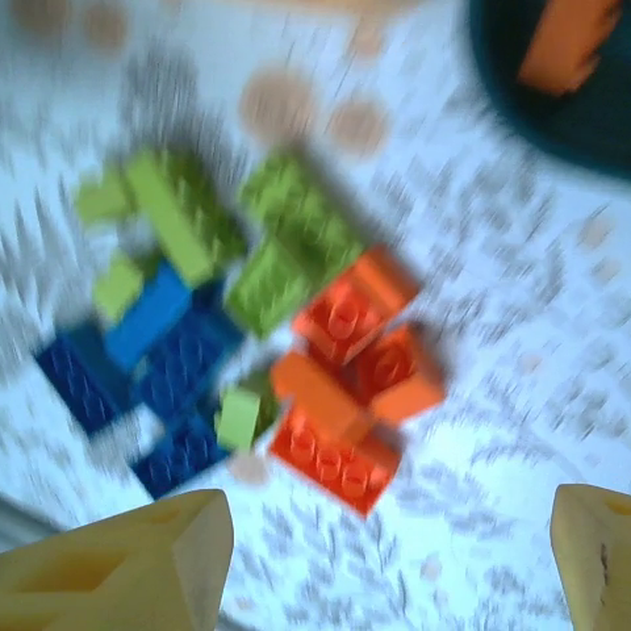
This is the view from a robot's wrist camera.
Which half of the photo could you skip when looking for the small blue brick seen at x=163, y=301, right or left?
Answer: right
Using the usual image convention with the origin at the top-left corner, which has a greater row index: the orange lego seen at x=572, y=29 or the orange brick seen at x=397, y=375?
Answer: the orange brick
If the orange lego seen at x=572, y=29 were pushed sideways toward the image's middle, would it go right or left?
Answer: left
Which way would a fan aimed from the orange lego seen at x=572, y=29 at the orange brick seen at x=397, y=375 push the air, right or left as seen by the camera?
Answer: left
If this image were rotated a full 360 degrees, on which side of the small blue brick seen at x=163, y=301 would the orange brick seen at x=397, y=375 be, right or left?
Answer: right
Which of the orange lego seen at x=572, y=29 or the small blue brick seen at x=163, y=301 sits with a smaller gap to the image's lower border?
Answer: the small blue brick
